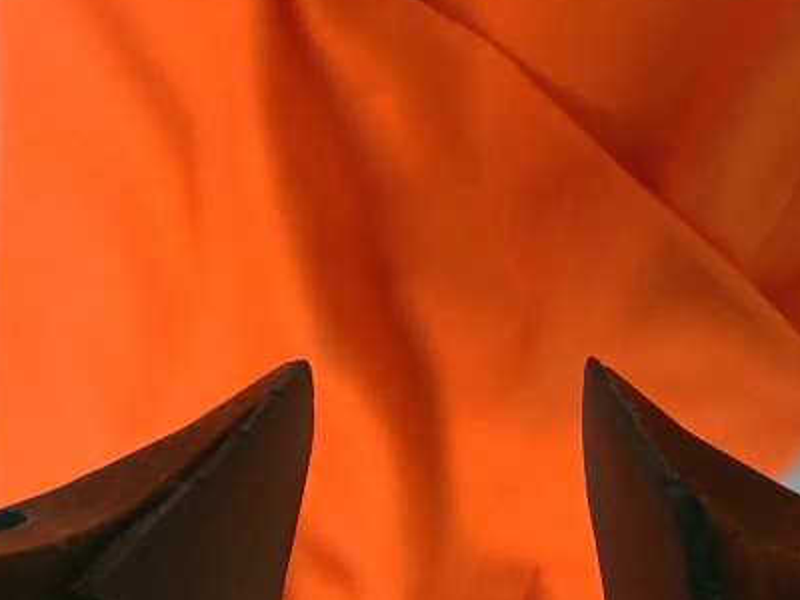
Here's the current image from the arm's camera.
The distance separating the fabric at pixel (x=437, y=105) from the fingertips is 61 mm.
